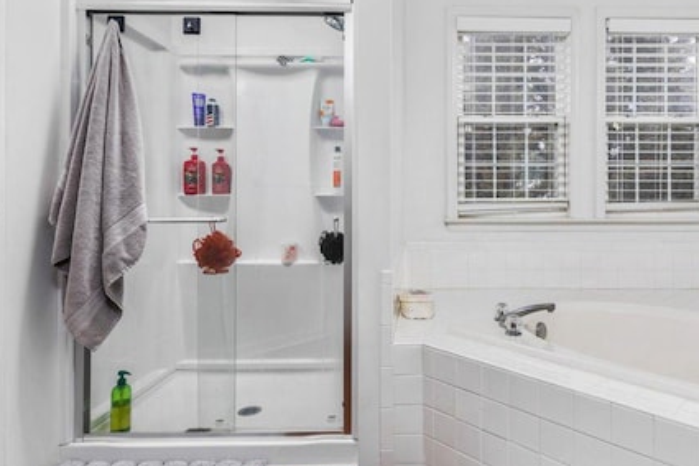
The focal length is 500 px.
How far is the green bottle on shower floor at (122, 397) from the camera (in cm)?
198.0
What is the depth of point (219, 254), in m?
2.01
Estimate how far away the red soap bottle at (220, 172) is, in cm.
201.8
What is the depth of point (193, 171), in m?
2.01
